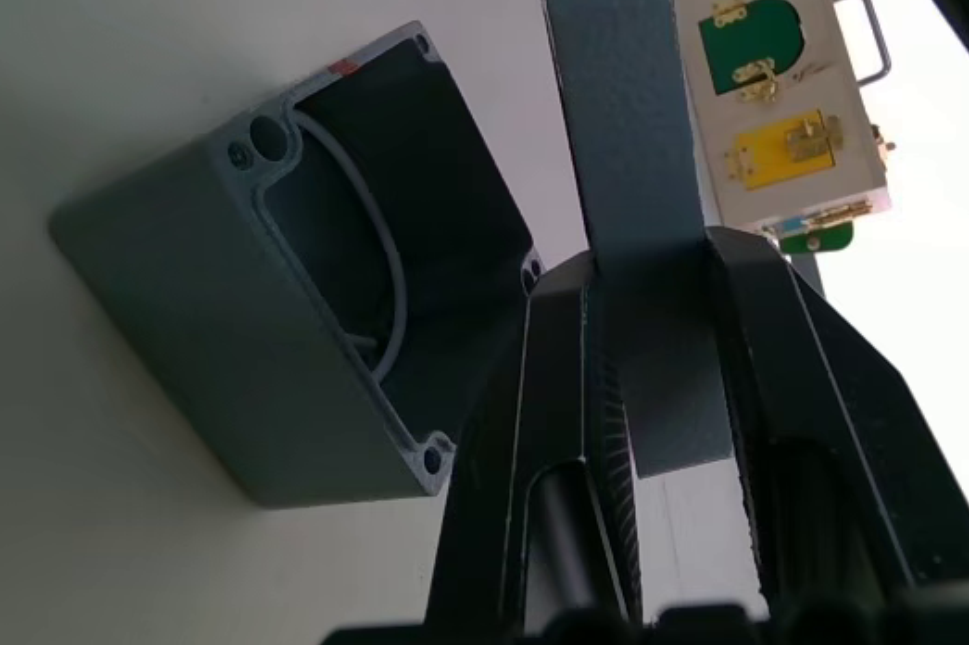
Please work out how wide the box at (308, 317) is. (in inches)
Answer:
3.3 inches
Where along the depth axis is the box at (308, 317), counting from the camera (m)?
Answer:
0.108 meters
